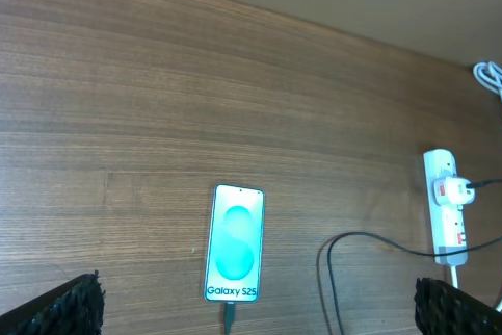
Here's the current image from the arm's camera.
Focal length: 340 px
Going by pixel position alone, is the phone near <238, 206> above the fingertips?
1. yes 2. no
1

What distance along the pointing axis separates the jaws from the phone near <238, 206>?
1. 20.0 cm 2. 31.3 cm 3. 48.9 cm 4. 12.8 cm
2

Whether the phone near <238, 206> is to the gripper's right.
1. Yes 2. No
2

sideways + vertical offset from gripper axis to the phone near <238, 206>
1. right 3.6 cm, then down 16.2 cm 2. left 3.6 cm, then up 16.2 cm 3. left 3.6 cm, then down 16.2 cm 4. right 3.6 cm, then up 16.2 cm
3

